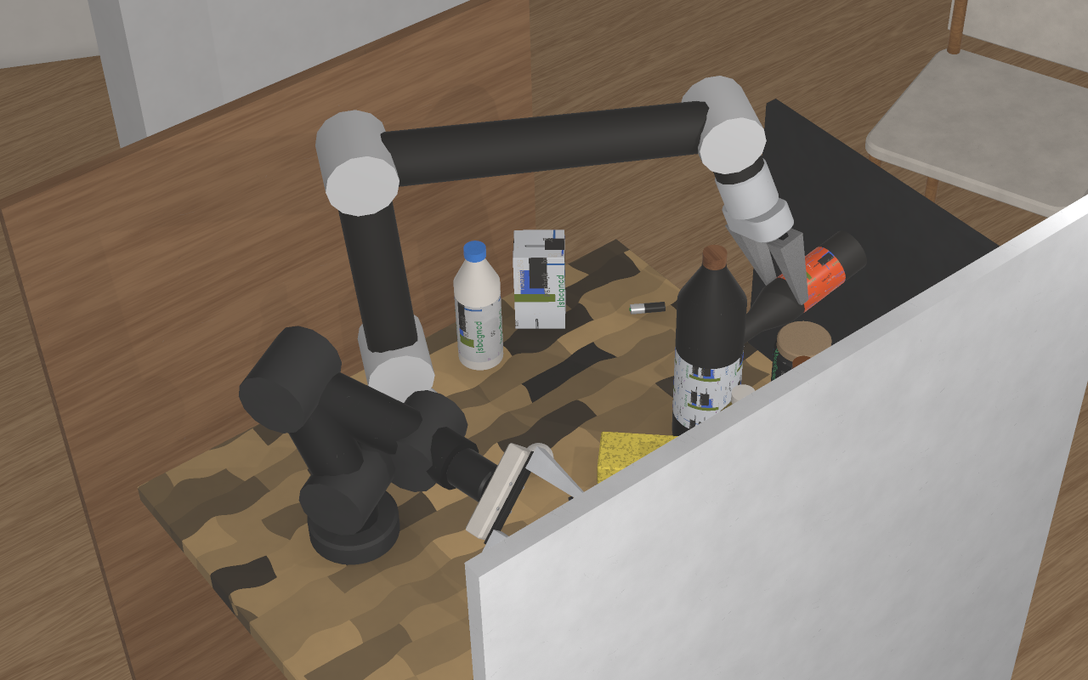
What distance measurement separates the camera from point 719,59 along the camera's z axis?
183.61 inches

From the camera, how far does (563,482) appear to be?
7.069ft

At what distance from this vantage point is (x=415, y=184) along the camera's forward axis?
2.15m

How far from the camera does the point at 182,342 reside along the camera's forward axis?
2.59 meters

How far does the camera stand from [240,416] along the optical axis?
275.0 centimetres

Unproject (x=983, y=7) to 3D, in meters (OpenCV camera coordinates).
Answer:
(0.914, -0.692, 3.752)

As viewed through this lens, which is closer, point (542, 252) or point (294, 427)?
point (294, 427)

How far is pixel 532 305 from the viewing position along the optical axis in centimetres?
255.0

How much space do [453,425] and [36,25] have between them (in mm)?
2802

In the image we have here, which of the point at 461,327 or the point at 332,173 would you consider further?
the point at 461,327

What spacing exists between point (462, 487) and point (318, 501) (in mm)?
178

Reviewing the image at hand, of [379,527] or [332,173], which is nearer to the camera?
[332,173]

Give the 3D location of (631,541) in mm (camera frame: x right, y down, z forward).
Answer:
(77, 179, 1598)

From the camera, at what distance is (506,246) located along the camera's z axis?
2.92m

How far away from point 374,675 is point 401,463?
0.877 feet

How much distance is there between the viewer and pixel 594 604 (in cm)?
161.8

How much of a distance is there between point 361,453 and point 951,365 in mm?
767
